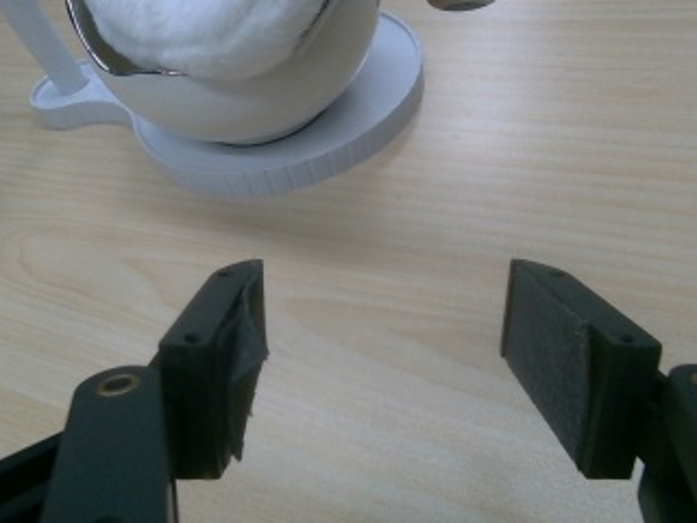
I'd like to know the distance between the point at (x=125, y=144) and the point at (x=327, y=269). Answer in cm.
16.6 cm
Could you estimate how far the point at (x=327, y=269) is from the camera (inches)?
7.9 in
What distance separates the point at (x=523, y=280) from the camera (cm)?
9.8 cm
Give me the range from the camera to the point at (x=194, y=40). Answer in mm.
155 mm
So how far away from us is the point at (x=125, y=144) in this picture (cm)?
28.1 cm
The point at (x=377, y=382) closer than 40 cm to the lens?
Yep
